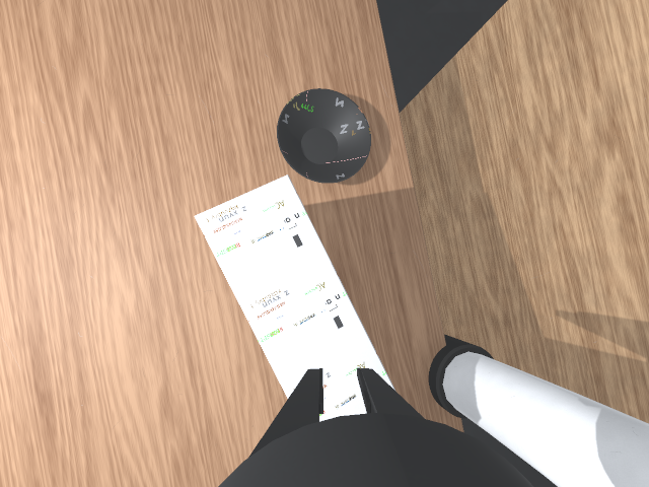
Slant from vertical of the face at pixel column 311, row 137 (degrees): 90
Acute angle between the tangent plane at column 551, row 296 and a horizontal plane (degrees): 90
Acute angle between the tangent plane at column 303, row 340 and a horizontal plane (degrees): 0
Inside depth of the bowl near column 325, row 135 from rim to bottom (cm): 3
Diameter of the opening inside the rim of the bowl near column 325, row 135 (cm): 11
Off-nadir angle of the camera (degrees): 13
